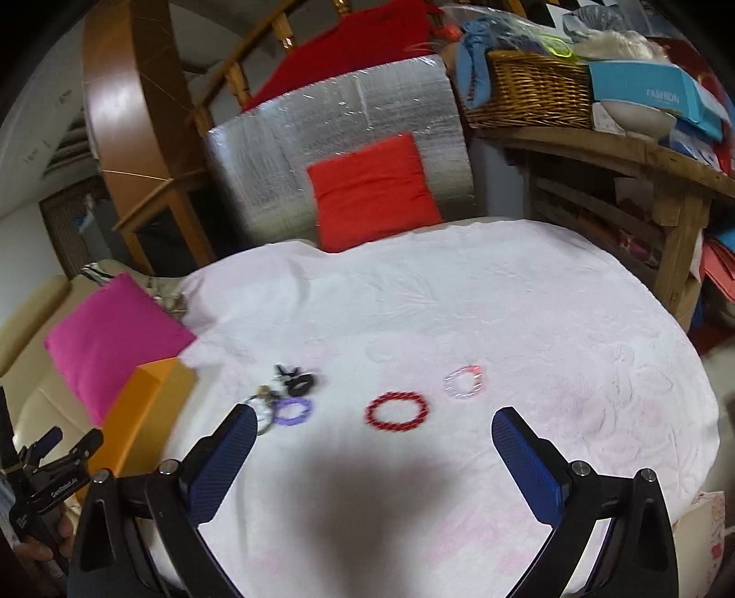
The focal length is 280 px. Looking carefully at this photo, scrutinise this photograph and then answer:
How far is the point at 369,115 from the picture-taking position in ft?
2.679

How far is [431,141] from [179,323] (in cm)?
102.5

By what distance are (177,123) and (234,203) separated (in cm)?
49.3

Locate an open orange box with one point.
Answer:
(147, 405)

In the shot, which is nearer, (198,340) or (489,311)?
(489,311)

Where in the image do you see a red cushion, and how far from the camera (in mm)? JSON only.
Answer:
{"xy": [372, 191], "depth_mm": 856}

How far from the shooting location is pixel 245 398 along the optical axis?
0.408 metres

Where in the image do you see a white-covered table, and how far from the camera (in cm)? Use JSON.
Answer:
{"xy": [459, 299], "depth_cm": 43.9}

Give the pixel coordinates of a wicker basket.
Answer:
(533, 92)

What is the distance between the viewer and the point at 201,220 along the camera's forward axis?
0.919m

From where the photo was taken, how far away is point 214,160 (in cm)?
89.4

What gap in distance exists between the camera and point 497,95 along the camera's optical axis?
48.6 cm

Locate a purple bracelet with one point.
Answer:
(292, 410)

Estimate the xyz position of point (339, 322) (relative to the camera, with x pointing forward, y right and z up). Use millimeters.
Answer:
(482, -55, 3)

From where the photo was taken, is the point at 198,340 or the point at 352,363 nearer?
the point at 352,363

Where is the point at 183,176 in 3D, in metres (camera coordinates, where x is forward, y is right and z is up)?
(0.794, -0.717, 0.563)

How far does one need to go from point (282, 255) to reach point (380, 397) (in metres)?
0.549

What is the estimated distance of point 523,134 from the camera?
0.529m

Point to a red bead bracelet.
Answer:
(396, 410)

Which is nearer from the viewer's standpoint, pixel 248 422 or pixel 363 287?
pixel 248 422

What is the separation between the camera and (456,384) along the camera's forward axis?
0.317 meters

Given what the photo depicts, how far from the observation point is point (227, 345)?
0.538 m

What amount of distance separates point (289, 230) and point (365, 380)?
963 millimetres
